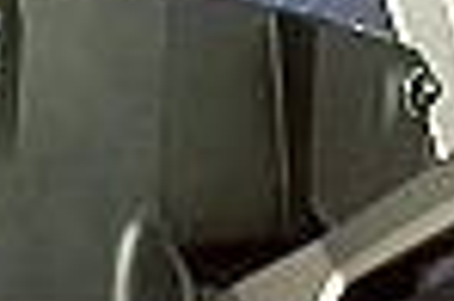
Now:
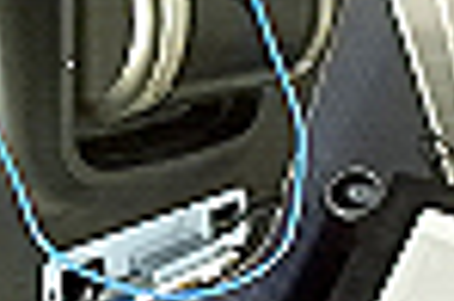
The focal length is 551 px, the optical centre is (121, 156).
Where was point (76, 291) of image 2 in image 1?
out of view
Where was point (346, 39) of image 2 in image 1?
hidden
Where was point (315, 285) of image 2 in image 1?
out of view
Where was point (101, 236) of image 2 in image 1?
out of view
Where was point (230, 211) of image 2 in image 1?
out of view
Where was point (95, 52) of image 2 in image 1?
out of view
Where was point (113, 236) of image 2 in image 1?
out of view
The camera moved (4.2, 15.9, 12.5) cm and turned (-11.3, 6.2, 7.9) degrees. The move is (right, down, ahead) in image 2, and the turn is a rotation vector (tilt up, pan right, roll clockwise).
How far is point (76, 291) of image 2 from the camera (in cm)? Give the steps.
In image 1: out of view, so can't triangulate
Depth ~ 38.9 cm
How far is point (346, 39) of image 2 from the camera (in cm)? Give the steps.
In image 1: hidden, so can't triangulate
Depth ~ 127.2 cm
